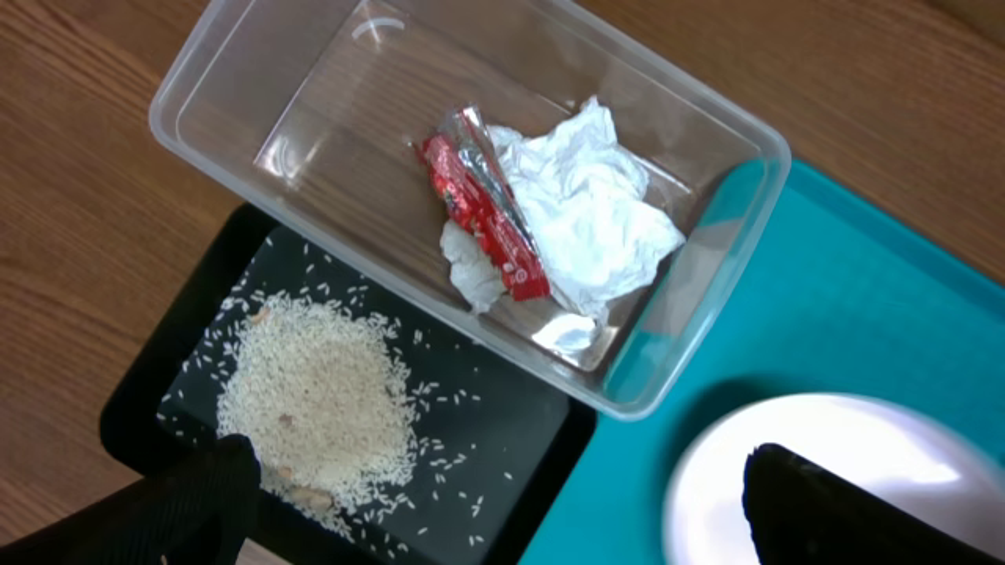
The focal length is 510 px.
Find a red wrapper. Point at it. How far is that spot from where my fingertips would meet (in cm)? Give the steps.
Where the fingertips would meet: pixel (500, 464), depth ~ 9.5 cm
Red wrapper: pixel (456, 151), depth ~ 32.2 cm
Forward = object depth - fingertip depth = 32.2 - 9.5 = 22.7 cm
Right of the fingertips ~ -3.0 cm
Down from the fingertips ~ -11.8 cm
Total distance = sqrt(forward**2 + right**2 + down**2) = sqrt(22.7**2 + (-3.0)**2 + (-11.8)**2) = 25.8 cm
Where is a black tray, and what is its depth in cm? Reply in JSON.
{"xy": [528, 426], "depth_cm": 36.2}
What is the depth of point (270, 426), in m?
0.350
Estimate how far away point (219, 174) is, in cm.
26.8
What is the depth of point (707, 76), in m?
0.393
